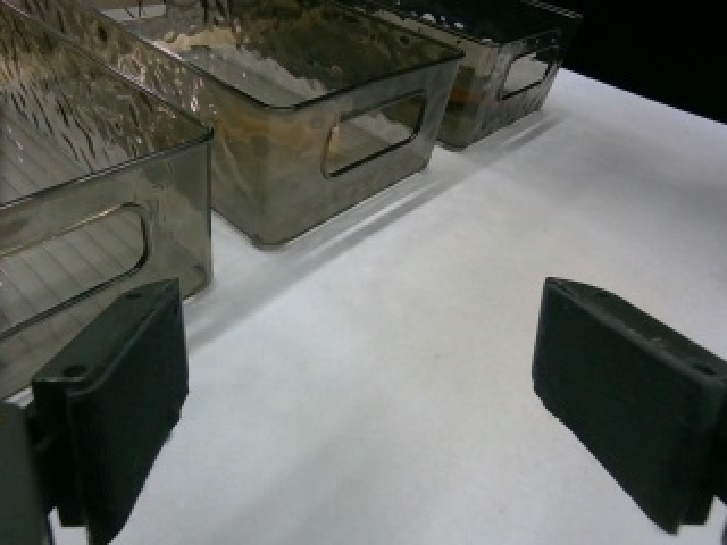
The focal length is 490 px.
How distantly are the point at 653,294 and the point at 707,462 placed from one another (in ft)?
0.77

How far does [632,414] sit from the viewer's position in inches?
3.14

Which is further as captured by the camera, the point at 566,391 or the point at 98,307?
the point at 98,307

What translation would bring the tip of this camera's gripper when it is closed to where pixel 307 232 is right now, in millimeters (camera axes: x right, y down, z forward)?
(-31, -29, 152)

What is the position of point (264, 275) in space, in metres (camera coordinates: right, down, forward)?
(-0.048, 0.002, 0.236)

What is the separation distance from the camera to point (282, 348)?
0.20 metres

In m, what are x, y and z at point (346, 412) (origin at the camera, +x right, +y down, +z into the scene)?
(-0.007, 0.053, 0.188)

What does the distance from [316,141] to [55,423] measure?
185 millimetres

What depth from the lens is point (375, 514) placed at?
161 mm

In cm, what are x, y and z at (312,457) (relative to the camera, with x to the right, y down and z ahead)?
(-1.8, 6.5, 17.2)

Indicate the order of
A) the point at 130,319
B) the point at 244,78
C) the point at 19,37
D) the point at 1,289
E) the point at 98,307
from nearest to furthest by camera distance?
the point at 130,319 < the point at 1,289 < the point at 98,307 < the point at 19,37 < the point at 244,78

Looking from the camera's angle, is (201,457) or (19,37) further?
(19,37)

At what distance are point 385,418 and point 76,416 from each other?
0.14 metres

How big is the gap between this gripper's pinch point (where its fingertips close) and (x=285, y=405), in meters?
0.09

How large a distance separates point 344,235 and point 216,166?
76 millimetres

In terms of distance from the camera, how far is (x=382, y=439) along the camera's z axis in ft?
0.60

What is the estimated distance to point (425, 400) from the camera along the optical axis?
0.20 m

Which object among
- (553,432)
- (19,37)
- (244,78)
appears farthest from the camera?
(244,78)

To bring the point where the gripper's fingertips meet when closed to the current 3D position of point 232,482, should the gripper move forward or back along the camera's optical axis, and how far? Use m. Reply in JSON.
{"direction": "forward", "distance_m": 0.046}

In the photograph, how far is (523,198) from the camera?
0.33 m

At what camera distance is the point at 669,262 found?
30.6 cm

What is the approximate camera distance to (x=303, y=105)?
0.676ft

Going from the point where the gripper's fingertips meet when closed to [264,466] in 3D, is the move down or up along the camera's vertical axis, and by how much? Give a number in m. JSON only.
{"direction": "down", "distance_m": 0.059}

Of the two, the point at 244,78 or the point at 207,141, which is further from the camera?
the point at 244,78

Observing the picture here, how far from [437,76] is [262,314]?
0.546 feet

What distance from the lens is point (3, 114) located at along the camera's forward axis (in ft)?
0.98
